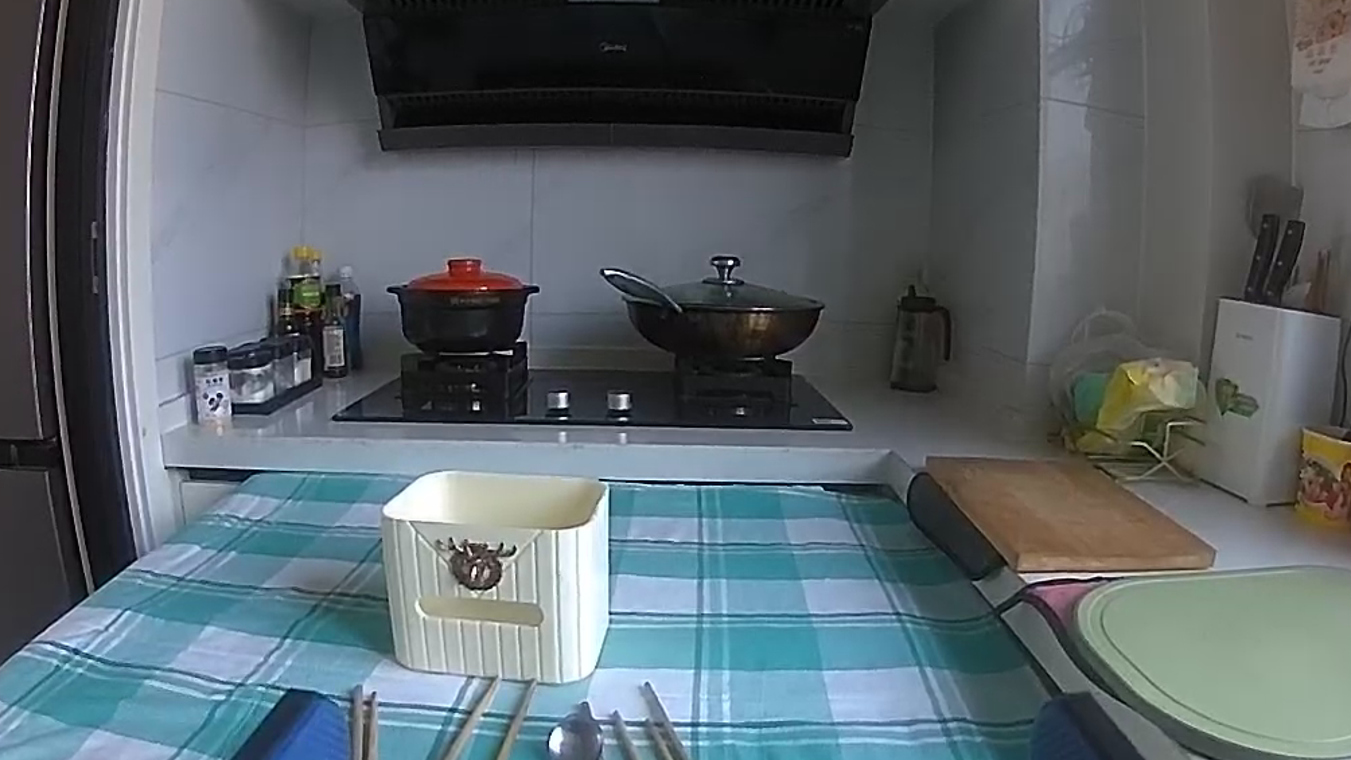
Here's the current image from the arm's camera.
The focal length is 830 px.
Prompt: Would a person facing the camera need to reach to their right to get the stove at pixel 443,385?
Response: Yes

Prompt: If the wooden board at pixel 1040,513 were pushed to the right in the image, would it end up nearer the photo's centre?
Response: No

